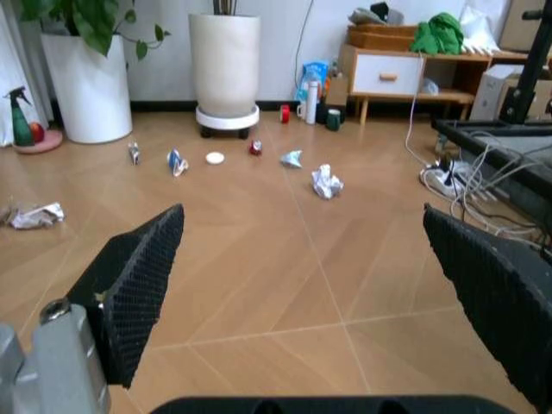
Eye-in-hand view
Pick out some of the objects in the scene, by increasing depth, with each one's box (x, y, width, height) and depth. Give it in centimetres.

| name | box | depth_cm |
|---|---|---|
| crumpled plastic wrapper | [0, 203, 65, 26] | 90.9 |
| crumpled plastic wrapper | [311, 164, 33, 36] | 117.6 |
| crushed can | [167, 148, 22, 29] | 127.2 |
| white power strip | [419, 168, 44, 31] | 127.3 |
| green spray bottle | [4, 86, 30, 61] | 133.0 |
| crushed can | [129, 141, 12, 25] | 134.8 |
| crumpled plastic wrapper | [280, 150, 22, 18] | 137.5 |
| large white planter | [42, 34, 90, 109] | 138.4 |
| white round lid | [205, 152, 20, 13] | 138.7 |
| large white planter | [189, 15, 71, 102] | 141.2 |
| crushed can | [249, 140, 13, 16] | 144.5 |
| dark green mug | [326, 109, 15, 22] | 177.9 |
| wooden cabinet | [339, 45, 187, 79] | 178.0 |
| green cloth | [410, 13, 54, 41] | 181.3 |
| white thermos bottle | [305, 81, 13, 44] | 185.8 |

